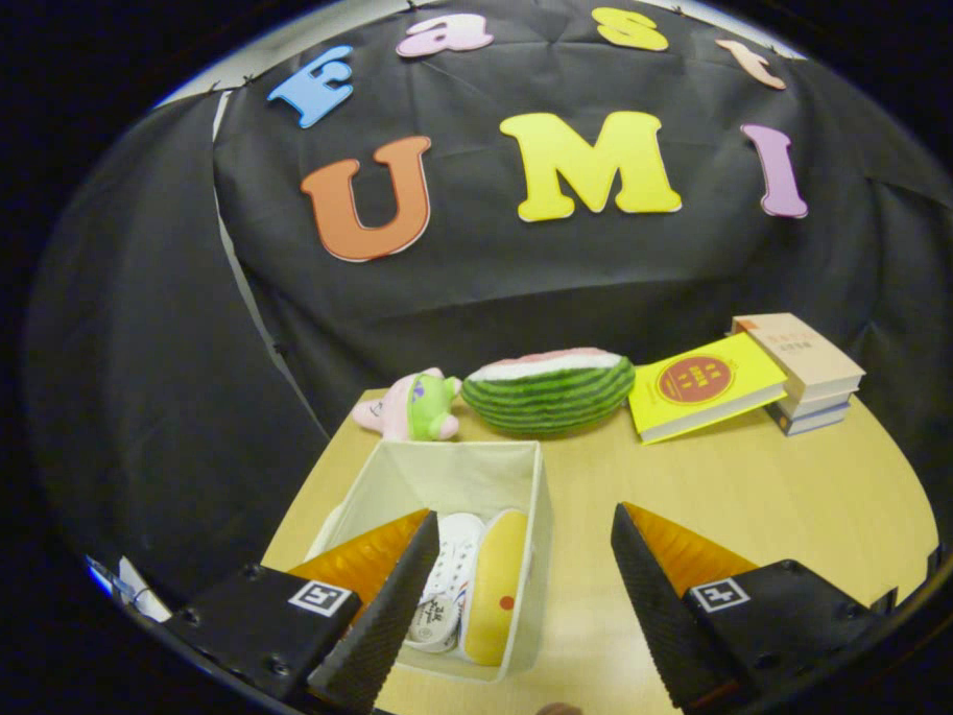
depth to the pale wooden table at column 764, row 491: 0.37 meters
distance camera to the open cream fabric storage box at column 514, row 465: 0.34 meters
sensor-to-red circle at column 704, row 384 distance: 0.52 meters
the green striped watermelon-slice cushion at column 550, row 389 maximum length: 0.28 meters
